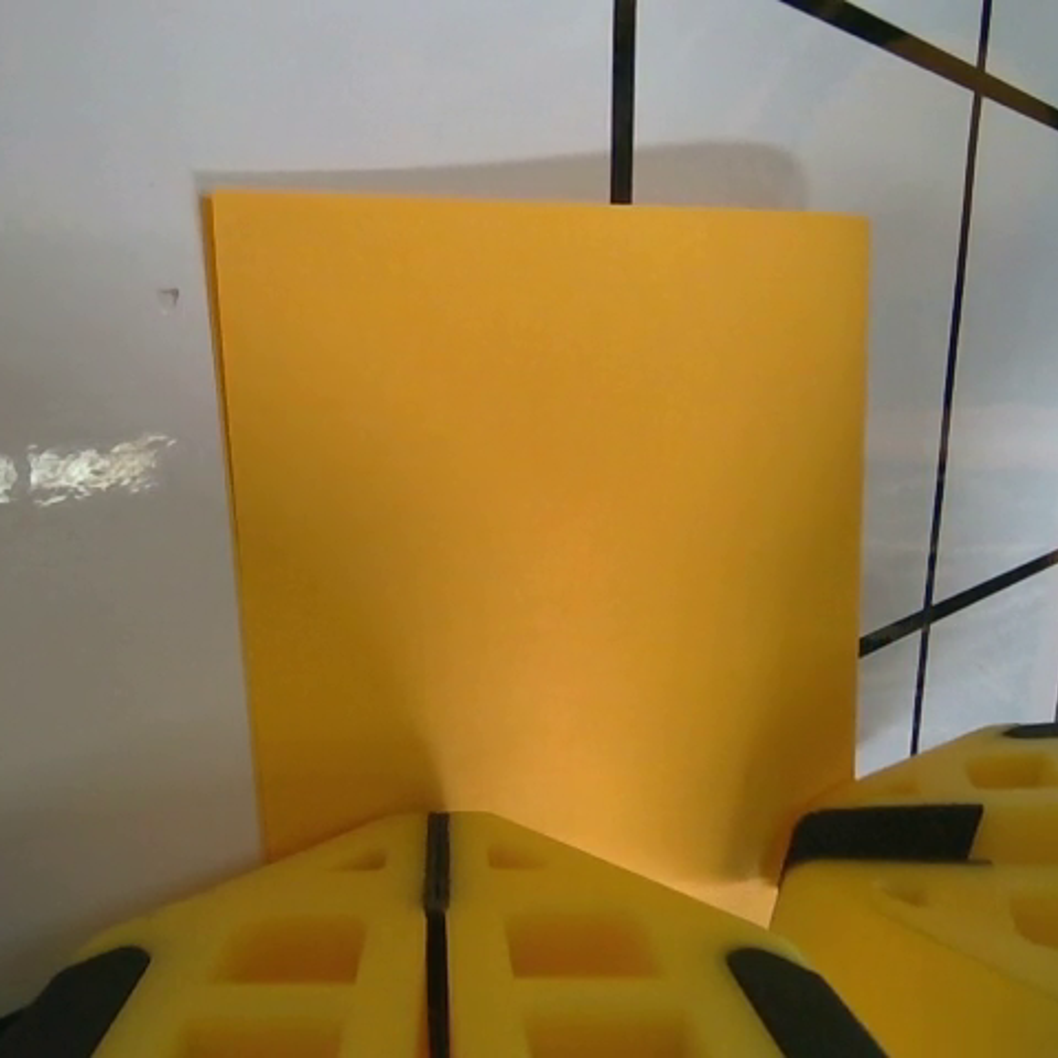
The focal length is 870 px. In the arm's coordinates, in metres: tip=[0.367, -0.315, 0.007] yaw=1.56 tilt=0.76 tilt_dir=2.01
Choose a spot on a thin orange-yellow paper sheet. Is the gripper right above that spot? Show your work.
Thin orange-yellow paper sheet: pixel (547, 441)
Going straight down, the gripper lands at: (426, 845)
Error right in the image ≈ 0.014 m
Error up in the image ≈ 0.043 m
Image right, in the arm's axes = (cos(yaw), sin(yaw)) = (cos(1.56), sin(1.56)) = (0.011, 1.000)
Image up, in the arm's axes = (-sin(yaw), cos(yaw)) = (-1.000, 0.011)
Move = error right * image right + error up * image up = 0.014 * (0.011, 1.000) + 0.043 * (-1.000, 0.011) = (-0.043, 0.014) m
Target = tip + move = (0.367, -0.315) + (-0.043, 0.014) = (0.324, -0.301) m
Distance to move = sqrt((-0.043)^2 + 0.014^2) = 0.045 m
Lined up (within 0.02 m)? 0.045 >= 0.02, so no
